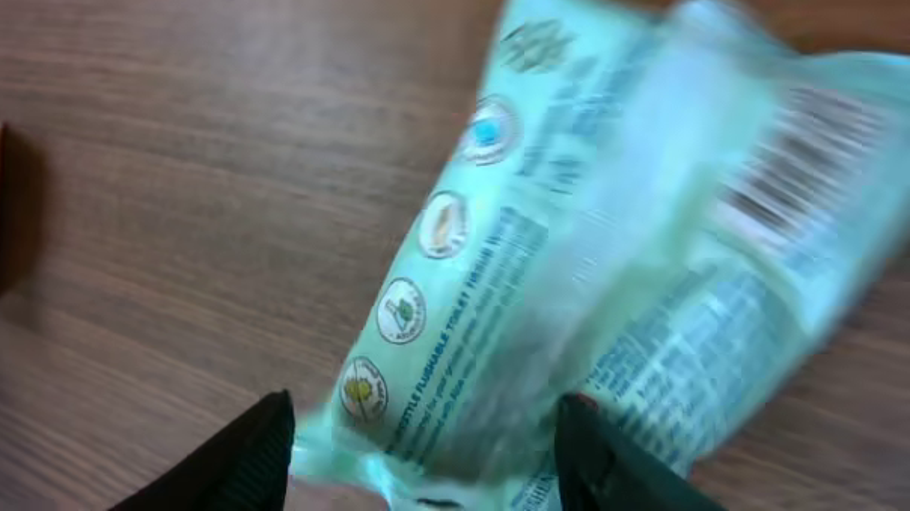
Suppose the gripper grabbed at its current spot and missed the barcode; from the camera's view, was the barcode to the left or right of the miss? right
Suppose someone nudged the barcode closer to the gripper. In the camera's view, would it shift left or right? left
